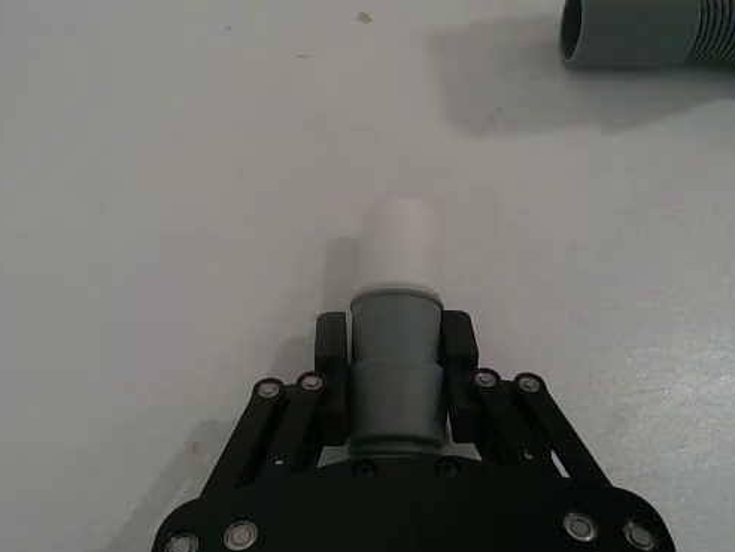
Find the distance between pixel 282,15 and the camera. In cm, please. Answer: 22.0 centimeters.
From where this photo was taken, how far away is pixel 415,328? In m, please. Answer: 0.156 meters.
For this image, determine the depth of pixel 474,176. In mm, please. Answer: 194 millimeters.
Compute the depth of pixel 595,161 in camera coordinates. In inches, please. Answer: 8.1 inches.
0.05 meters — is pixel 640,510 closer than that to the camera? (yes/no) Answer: No.
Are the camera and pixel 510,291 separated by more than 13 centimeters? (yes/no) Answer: Yes.
